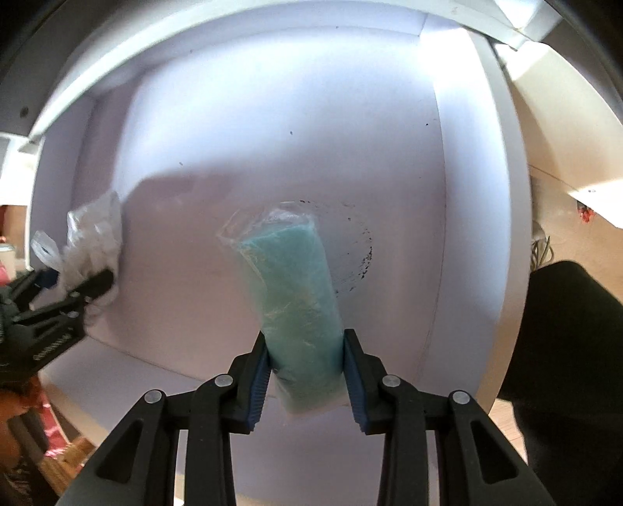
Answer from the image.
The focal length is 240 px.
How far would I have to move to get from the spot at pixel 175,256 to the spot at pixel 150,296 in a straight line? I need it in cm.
5.1
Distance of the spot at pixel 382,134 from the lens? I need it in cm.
16.0
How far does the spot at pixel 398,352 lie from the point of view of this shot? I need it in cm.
17.3
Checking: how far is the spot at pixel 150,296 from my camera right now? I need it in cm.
19.2
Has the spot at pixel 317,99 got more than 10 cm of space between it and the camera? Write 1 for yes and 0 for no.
1
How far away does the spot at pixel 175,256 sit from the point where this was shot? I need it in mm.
187
